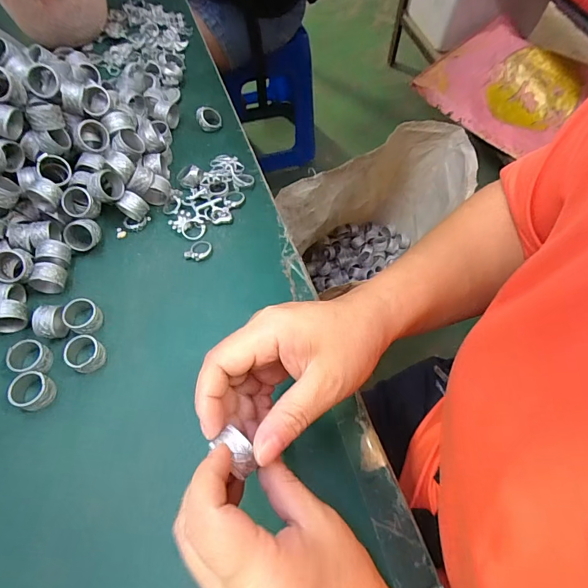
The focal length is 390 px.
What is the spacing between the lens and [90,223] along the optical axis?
0.364m

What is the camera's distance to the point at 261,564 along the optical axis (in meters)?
0.155

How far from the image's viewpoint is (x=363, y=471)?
28.5 centimetres

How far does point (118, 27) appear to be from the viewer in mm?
561

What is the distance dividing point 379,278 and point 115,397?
22.4 cm

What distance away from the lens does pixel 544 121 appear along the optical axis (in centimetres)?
112.6

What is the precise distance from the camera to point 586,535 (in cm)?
15.1

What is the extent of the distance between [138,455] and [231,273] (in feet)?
0.554

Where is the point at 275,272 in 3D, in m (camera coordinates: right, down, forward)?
(-0.017, -0.020, 0.367)

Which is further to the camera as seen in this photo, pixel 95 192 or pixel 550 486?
pixel 95 192

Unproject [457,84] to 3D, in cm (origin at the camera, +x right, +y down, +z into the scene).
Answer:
(47.4, -60.8, 116.2)

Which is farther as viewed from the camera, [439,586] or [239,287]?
[239,287]

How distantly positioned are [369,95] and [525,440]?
1554 millimetres

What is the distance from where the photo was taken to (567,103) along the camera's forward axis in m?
1.100

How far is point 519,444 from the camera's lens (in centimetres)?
18.2

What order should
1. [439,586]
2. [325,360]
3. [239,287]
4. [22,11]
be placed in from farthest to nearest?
[22,11]
[239,287]
[439,586]
[325,360]

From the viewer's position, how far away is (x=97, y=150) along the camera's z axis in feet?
1.221

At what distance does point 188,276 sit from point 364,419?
7.91 inches

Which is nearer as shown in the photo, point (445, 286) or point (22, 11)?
point (445, 286)

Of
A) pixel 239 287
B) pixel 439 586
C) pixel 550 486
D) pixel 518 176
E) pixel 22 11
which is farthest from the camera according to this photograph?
pixel 22 11

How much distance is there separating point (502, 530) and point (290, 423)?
0.357 ft

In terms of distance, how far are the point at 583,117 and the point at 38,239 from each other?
420 millimetres

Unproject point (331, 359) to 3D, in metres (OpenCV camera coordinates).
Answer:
(0.021, 0.036, 0.215)
